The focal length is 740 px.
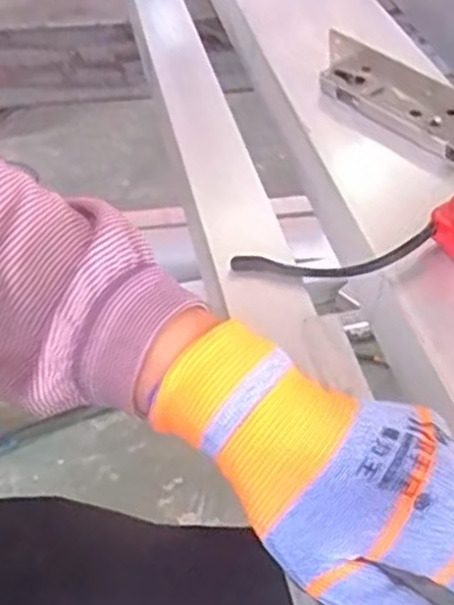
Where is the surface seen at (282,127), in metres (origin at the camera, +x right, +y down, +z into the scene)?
(0.048, -0.149, 0.647)

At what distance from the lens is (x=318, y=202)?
56.5cm

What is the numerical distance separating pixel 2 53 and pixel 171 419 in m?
0.72

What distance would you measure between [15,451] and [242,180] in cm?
62.8

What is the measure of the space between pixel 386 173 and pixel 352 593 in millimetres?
348

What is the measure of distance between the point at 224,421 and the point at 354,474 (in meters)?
0.06

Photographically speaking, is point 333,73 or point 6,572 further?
point 333,73

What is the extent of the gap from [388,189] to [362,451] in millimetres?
290

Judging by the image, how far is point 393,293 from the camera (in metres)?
0.44

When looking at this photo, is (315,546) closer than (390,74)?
Yes

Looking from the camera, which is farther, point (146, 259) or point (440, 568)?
point (146, 259)

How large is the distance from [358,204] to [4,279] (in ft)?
0.89

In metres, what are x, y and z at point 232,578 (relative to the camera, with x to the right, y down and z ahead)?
(0.003, 0.164, 0.426)

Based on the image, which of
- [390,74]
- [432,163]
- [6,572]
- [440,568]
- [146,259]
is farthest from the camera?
[390,74]

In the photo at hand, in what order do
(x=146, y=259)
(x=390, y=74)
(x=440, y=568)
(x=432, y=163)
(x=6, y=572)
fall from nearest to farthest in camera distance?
(x=440, y=568) → (x=146, y=259) → (x=6, y=572) → (x=432, y=163) → (x=390, y=74)

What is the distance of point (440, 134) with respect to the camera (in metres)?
0.56

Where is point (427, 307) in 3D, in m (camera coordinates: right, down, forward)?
(0.119, 0.003, 0.431)

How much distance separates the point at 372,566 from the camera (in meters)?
0.27

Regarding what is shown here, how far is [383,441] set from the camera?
0.915 ft

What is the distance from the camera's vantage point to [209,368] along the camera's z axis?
0.30 meters

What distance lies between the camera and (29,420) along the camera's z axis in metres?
1.04

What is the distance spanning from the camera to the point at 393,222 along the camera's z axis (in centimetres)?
48.5

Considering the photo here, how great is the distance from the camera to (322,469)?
0.28m
